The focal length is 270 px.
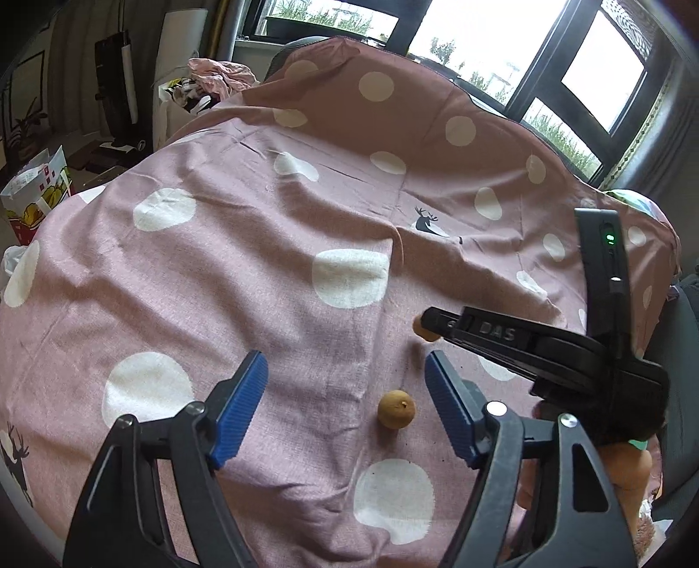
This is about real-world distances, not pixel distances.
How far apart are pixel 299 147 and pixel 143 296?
312 mm

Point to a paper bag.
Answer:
[37,192]

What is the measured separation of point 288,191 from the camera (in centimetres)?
27.9

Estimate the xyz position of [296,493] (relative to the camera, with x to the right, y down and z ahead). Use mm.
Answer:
(-26, 101, 100)

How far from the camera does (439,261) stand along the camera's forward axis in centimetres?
27.6

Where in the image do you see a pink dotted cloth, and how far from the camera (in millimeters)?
[245,271], 203 millimeters

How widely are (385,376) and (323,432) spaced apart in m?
0.077

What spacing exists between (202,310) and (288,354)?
2.83 inches

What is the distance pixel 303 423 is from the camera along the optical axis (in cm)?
14.2

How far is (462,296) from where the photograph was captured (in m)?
0.282

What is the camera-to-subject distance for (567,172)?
46.4 centimetres

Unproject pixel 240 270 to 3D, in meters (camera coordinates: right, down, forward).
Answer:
(-0.088, -0.013, 0.201)

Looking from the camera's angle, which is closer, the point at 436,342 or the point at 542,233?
the point at 436,342

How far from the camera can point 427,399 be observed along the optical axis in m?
0.195

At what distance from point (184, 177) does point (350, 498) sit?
0.334m

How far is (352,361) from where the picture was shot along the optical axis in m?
0.165

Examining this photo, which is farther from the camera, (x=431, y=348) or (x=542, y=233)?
(x=542, y=233)

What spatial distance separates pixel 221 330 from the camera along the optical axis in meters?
0.174

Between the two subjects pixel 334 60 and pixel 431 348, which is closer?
pixel 431 348
